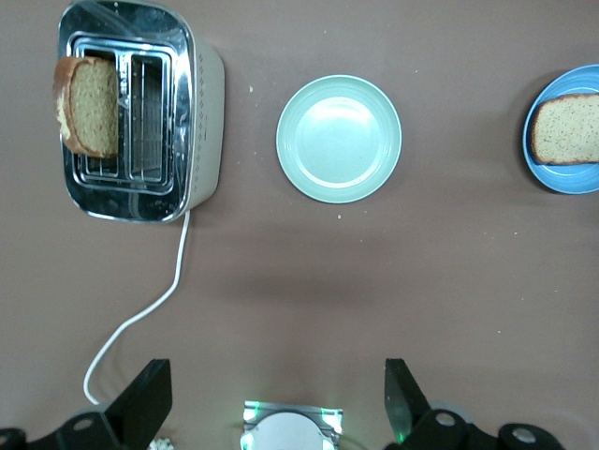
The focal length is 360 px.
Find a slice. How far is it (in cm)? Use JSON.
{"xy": [86, 94], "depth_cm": 38.3}
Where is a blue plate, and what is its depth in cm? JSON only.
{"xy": [340, 128], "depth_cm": 58.2}
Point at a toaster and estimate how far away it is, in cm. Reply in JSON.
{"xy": [163, 173], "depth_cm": 43.0}
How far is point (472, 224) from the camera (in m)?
0.628
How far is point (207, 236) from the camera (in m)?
0.633
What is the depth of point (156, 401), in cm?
13.6
